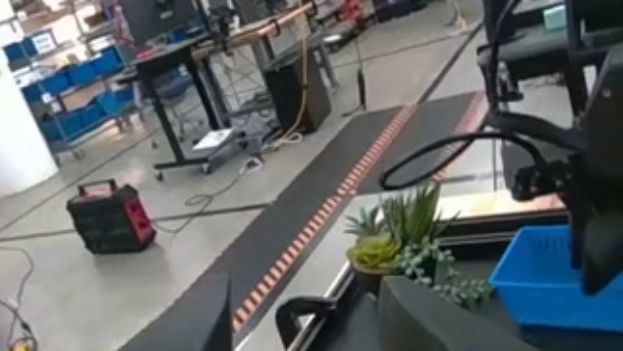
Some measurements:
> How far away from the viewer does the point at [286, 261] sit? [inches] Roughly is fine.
It's about 109 inches away.
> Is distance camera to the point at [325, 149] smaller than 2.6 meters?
No.
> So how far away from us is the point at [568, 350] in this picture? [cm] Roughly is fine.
Around 60 centimeters.
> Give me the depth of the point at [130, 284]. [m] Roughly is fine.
The depth is 3.15 meters.
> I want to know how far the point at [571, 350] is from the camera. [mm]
593 millimeters or so.
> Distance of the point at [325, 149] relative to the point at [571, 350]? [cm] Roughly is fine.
approx 344 centimeters
